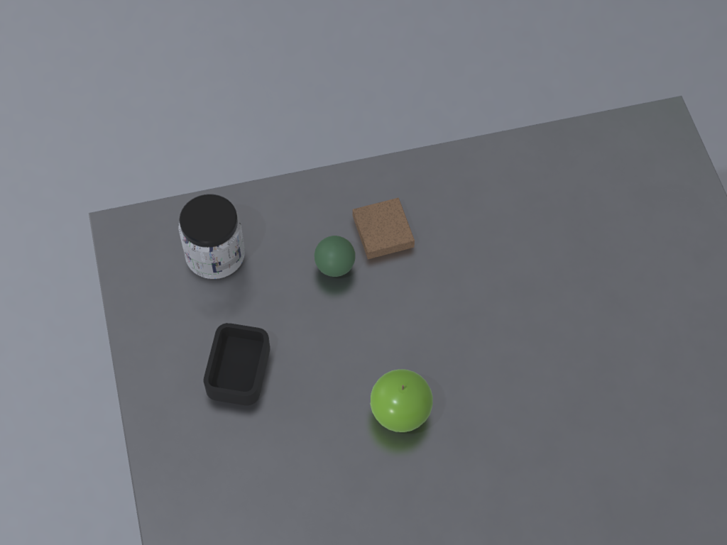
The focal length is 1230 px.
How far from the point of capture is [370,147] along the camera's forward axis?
9.347ft

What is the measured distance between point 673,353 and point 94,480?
127.9cm

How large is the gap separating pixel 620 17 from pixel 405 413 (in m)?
1.796

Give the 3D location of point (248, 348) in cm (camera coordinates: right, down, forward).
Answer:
(-15.5, 10.2, 165.7)

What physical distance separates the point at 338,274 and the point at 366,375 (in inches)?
5.78

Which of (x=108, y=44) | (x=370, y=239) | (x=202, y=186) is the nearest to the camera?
(x=370, y=239)

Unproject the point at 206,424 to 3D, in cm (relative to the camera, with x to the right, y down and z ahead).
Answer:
(-20.5, 19.8, 160.7)

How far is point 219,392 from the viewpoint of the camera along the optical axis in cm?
159.5

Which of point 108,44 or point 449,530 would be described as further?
point 108,44

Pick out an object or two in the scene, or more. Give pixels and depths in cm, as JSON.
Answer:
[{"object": "tray", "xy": [237, 364], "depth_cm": 164.5}, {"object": "jar", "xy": [211, 236], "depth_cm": 162.7}]

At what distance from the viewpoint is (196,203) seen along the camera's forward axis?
5.417 ft

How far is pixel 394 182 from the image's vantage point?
1790 mm

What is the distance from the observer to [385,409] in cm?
155.2

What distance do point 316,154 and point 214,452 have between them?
1351 mm

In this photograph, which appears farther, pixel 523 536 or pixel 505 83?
pixel 505 83

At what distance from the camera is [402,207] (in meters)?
1.746

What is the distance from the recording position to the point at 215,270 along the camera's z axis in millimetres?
1684

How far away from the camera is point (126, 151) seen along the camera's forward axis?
9.309 ft
